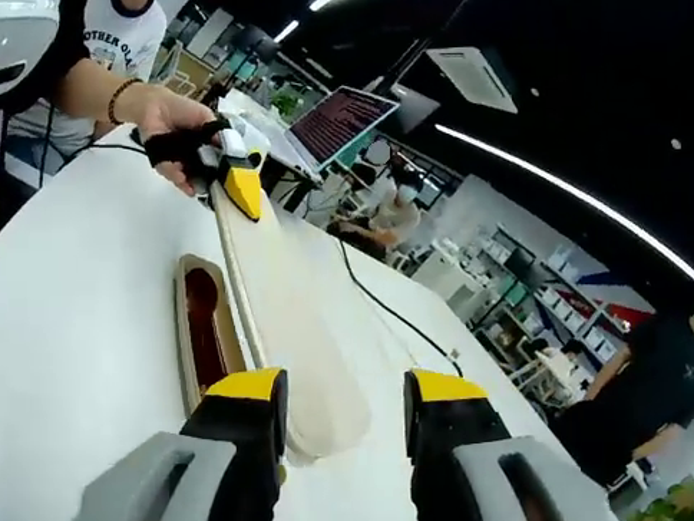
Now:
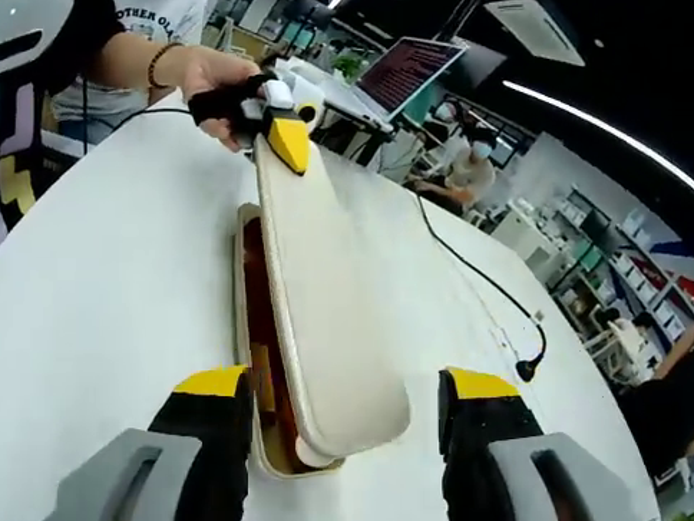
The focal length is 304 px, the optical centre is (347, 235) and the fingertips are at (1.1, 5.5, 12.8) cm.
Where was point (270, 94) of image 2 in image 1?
[226, 142]
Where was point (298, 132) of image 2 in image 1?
[253, 182]
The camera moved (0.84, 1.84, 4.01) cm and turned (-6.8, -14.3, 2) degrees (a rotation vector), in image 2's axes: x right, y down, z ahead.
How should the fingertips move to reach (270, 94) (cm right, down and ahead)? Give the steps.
Same point in image 1: (226, 142)
Lens distortion: too large to triangulate
Estimated depth ≈ 23.2 cm
Right of the camera ≈ -6.5 cm
Down from the camera ≈ -12.0 cm
Offset = (right, down, depth) - fingertips = (-6.5, -12.0, 23.2) - (1.1, 5.5, 12.8) = (-7.6, -17.5, 10.4) cm
Is that point where the fingertips would close? no
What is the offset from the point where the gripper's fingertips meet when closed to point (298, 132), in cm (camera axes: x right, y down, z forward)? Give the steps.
Same point in image 1: (253, 182)
Lens distortion: too large to triangulate
Estimated depth ≈ 22.5 cm
Right of the camera ≈ -3.8 cm
Down from the camera ≈ -8.0 cm
Offset = (right, down, depth) - fingertips = (-3.8, -8.0, 22.5) - (1.1, 5.5, 12.8) = (-4.9, -13.5, 9.7) cm
Is that point where the fingertips would close? no
